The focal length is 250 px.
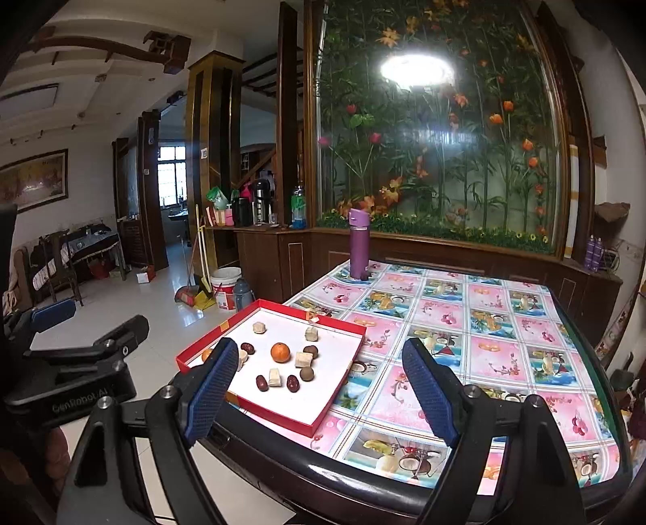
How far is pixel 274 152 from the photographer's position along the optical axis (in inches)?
72.79

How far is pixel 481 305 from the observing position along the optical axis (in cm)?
58.1

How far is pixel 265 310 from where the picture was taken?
56.4 cm

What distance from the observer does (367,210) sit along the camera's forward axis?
1578 millimetres

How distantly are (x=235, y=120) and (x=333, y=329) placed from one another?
2.385 metres

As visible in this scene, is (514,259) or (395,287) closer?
(395,287)

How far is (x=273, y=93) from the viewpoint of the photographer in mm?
3578

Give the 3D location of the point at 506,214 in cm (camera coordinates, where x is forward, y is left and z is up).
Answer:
(121.3, -117.9, 36.9)

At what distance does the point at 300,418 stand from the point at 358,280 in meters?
0.536

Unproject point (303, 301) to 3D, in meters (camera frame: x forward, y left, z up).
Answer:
(0.632, 0.044, -0.072)

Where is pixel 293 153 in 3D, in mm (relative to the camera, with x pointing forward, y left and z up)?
(1754, 206, 917)

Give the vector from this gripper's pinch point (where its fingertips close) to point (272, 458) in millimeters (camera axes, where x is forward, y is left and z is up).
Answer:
(104, 58, -186)

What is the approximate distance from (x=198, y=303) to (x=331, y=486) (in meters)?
2.282

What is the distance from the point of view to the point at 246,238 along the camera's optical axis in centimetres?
184.8

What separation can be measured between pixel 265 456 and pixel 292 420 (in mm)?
61

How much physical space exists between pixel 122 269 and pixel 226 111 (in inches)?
104.60

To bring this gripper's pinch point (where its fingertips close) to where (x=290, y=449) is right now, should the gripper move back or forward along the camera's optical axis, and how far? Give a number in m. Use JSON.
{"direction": "forward", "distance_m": 0.113}

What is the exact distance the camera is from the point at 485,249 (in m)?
1.251

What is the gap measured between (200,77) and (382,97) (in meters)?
1.860

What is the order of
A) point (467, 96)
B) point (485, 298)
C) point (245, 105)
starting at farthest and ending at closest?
1. point (245, 105)
2. point (467, 96)
3. point (485, 298)

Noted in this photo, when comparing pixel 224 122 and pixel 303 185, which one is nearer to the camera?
pixel 303 185

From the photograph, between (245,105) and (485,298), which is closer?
(485,298)

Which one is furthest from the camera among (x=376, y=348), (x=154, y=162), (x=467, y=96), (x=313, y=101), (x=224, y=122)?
(x=154, y=162)

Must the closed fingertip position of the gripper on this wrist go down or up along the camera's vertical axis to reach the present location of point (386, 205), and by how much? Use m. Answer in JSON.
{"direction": "up", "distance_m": 0.471}

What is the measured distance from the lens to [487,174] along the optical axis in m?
1.194

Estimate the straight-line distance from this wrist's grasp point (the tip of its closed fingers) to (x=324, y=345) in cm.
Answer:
34.4

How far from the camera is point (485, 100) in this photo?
3.299 feet
